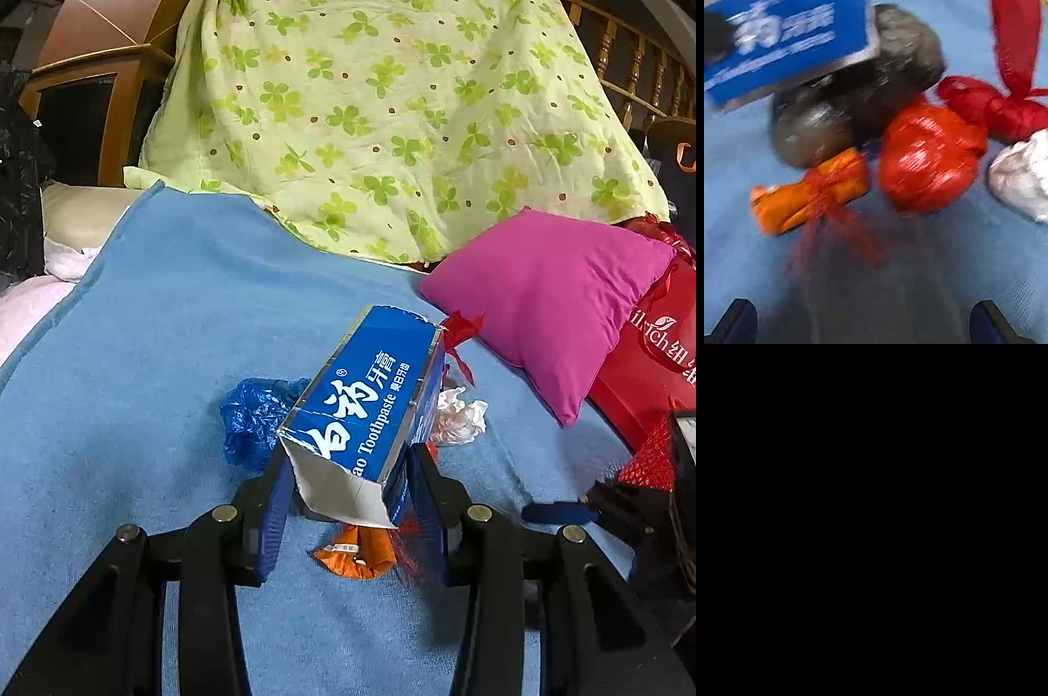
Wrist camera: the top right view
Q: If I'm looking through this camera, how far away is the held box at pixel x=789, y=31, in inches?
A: 5.1 in
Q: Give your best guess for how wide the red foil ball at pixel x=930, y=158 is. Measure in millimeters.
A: 57 mm
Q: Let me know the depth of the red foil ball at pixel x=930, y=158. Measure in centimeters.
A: 17.6 cm
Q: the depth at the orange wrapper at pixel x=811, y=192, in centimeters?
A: 18.9 cm
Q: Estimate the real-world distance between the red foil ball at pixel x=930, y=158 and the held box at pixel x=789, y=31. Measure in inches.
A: 3.8 in
